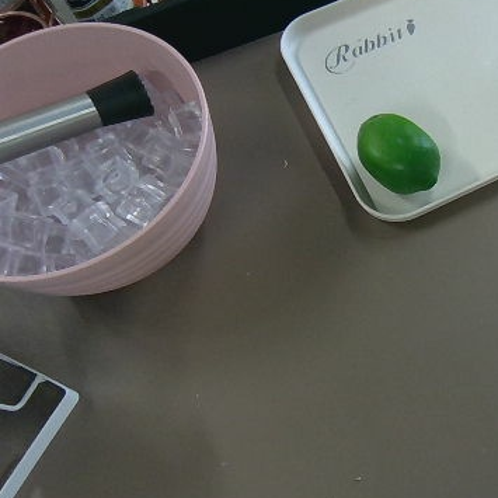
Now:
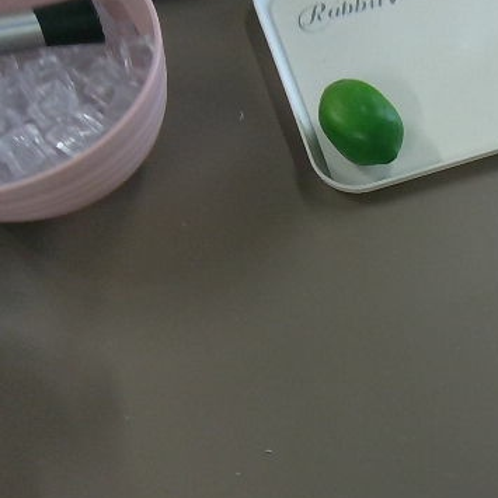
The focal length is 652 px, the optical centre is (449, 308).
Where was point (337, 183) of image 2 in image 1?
[383, 214]
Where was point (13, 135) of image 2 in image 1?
[87, 213]
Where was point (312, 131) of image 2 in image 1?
[353, 168]
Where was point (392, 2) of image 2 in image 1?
[410, 32]
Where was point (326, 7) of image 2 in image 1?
[349, 48]
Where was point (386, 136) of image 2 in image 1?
[424, 163]
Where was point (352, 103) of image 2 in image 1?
[388, 136]
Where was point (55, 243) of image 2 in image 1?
[132, 308]
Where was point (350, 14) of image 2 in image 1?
[372, 51]
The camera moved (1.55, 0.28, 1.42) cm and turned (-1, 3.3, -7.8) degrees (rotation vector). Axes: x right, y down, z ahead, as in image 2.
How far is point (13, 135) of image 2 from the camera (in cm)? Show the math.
In image 1: (87, 213)
Lens distortion: small
Corrected for the turn = (87, 213) rotated by (1, -3.3, 7.8) degrees = (53, 145)
Shift in x = 53 - 13 = 40 px
Pixels from centre = 53 - 449 = -396 px
Depth = (focal length * move right - pixels from centre * move ahead) / shift = (652 * 1.55 - (-396) * 1.42) / 40 = (1010.6 - (-562.32)) / 40 = 1572.92 / 40 = 39.3 cm
